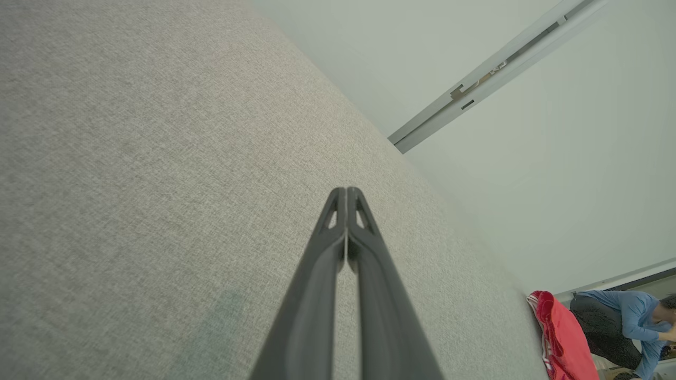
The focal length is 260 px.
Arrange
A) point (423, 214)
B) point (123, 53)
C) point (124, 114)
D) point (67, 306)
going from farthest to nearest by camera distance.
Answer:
point (423, 214) > point (123, 53) > point (124, 114) > point (67, 306)

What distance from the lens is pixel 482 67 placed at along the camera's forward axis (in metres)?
0.624

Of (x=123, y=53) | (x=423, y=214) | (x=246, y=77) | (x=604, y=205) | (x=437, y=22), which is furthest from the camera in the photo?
(x=604, y=205)

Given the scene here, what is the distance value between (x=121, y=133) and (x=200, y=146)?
0.046 m

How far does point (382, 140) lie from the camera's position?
0.428 m

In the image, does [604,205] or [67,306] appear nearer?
[67,306]

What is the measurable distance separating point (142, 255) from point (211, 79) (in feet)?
0.523

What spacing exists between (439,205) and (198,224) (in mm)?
382

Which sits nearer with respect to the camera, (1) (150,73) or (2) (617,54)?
(1) (150,73)

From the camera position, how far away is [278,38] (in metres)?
0.369

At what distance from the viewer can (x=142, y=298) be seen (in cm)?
12.2

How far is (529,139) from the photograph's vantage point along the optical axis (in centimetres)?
70.7

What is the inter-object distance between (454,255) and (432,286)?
0.322 feet

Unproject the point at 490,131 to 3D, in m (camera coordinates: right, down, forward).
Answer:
(0.424, -0.136, 0.713)

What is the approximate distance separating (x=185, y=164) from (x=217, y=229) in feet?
0.159

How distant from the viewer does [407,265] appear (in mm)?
274

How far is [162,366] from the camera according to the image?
4.55 inches

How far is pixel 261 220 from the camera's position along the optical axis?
18.5 cm

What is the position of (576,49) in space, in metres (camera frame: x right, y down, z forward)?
(0.550, -0.303, 0.568)

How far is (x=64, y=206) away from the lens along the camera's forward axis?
0.383 feet

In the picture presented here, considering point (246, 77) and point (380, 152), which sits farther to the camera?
point (380, 152)

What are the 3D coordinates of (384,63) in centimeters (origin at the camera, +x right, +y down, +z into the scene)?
(11.4, -29.7, 64.9)

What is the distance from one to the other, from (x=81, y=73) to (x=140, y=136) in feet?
0.179
